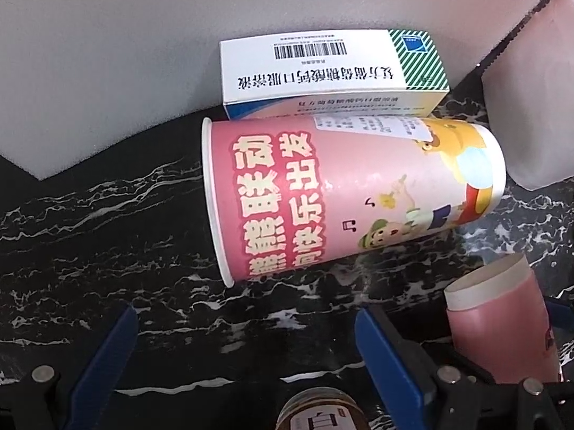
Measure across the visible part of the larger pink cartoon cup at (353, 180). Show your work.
True span: about 6.7 cm
Edge pixels: (339, 115), (369, 249)
Span in pixels = sqrt((369 - 339)^2 + (249 - 115)^2) = 137 px
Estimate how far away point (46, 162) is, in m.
0.222
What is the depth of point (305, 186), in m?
0.136
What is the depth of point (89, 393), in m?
0.072
